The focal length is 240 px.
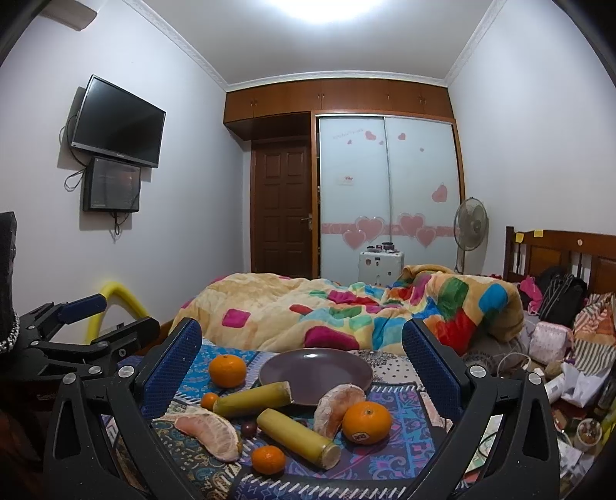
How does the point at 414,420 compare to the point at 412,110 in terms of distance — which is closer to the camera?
the point at 414,420

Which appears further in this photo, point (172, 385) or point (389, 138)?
point (389, 138)

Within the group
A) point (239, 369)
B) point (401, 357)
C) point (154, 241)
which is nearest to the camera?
point (239, 369)

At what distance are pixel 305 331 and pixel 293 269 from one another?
2352 millimetres

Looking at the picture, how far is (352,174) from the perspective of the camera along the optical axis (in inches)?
86.23

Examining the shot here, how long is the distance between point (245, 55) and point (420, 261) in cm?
266.7

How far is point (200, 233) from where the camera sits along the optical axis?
6.836ft

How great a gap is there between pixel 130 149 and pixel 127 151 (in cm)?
3.0

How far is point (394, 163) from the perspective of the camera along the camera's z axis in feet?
6.830

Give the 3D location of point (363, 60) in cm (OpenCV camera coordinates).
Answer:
(62.2, -195.3, 172.8)

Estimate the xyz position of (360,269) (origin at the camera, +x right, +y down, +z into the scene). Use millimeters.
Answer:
(487, 116, 1928)

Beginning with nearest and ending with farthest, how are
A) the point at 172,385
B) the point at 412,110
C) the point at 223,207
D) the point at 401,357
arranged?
1. the point at 172,385
2. the point at 401,357
3. the point at 412,110
4. the point at 223,207

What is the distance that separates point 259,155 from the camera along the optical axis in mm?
2959

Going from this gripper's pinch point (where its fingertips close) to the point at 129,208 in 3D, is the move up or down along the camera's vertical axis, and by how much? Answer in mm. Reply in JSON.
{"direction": "up", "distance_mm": 314}

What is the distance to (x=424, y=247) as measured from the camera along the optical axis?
6.843ft

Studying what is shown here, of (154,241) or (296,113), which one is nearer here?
(154,241)

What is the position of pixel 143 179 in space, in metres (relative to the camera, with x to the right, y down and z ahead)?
(-1.072, -0.518, 1.305)

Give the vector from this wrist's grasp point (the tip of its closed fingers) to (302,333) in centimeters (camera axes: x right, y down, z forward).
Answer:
(0.3, 18.5, 51.7)

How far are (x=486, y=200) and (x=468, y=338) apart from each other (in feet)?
5.436

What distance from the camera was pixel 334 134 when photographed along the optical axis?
85.71 inches

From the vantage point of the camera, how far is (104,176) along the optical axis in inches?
35.51

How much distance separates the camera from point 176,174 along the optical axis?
1.669m

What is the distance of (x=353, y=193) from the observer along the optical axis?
7.245 feet

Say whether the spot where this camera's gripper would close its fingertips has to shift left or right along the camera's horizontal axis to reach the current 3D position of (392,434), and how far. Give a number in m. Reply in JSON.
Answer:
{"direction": "right", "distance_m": 0.117}

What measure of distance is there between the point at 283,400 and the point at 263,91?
2.833 meters

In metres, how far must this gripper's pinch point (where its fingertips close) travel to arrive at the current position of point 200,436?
0.239

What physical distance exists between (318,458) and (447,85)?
3085mm
